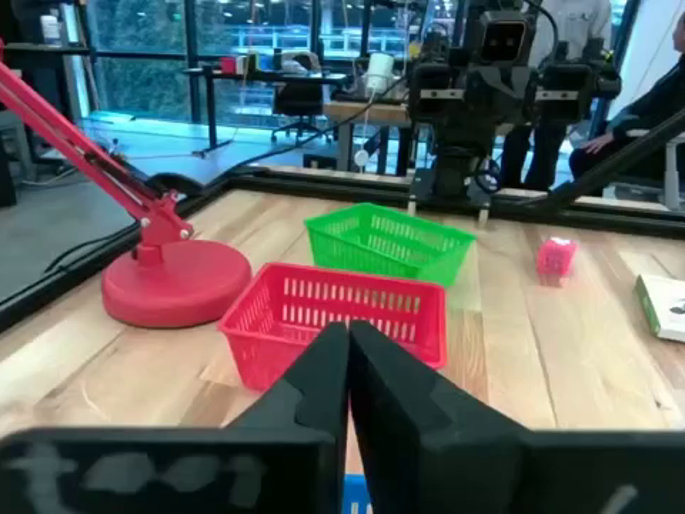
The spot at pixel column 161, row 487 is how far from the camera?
35 millimeters
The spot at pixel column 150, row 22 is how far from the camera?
3900 millimeters
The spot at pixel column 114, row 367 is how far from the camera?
353 millimeters
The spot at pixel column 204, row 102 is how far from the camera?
4196 millimeters
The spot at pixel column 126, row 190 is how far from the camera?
414 millimeters
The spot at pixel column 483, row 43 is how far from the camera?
528 millimeters
